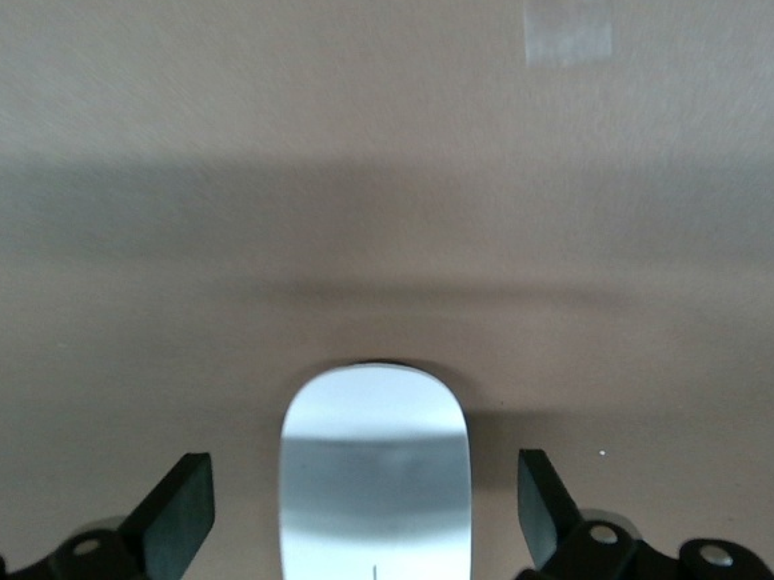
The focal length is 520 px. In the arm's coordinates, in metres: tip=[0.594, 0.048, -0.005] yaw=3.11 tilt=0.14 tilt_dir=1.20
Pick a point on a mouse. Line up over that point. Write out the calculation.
Mouse: at (374, 487)
Going straight down, the gripper lands at: (368, 461)
Error right in the image ~ 0.002 m
Error up in the image ~ -0.005 m
Image right, in the arm's axes = (cos(yaw), sin(yaw)) = (cos(3.11), sin(3.11)) = (-1.000, 0.032)
Image up, in the arm's axes = (-sin(yaw), cos(yaw)) = (-0.032, -1.000)
Move = error right * image right + error up * image up = 0.002 * (-1.000, 0.032) + (-0.005) * (-0.032, -1.000) = (-0.002, 0.005) m
New position = tip + move = (0.594, 0.048) + (-0.002, 0.005) = (0.592, 0.053) m
Length of the move = sqrt((-0.002)**2 + 0.005**2) = 0.005 m
Lined up before the move (within 0.02 m)? 0.005 < 0.02, so yes
